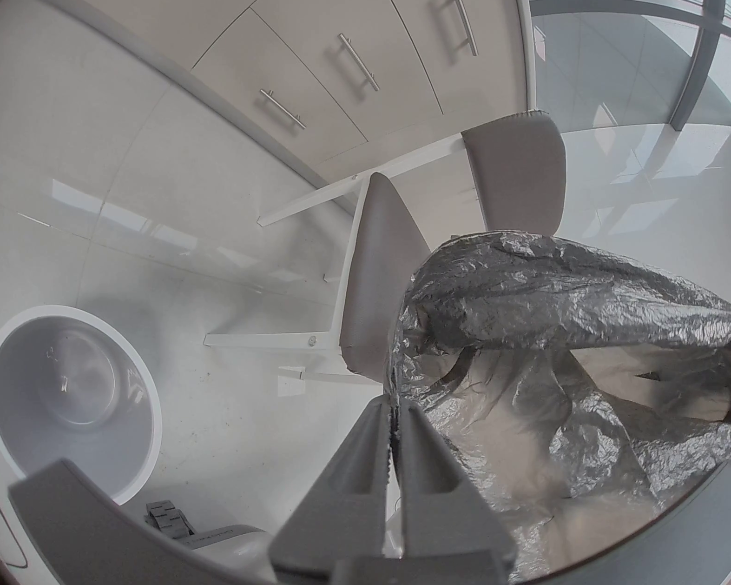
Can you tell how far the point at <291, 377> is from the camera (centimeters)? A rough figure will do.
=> 73 centimeters.
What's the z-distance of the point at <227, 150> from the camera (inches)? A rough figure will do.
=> 23 inches.
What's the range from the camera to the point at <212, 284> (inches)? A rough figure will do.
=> 22 inches.
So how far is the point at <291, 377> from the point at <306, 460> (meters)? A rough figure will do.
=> 0.30 meters.
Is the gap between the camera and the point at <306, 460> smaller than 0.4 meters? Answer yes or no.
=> No.
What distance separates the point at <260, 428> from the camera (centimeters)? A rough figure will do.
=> 61 centimeters.
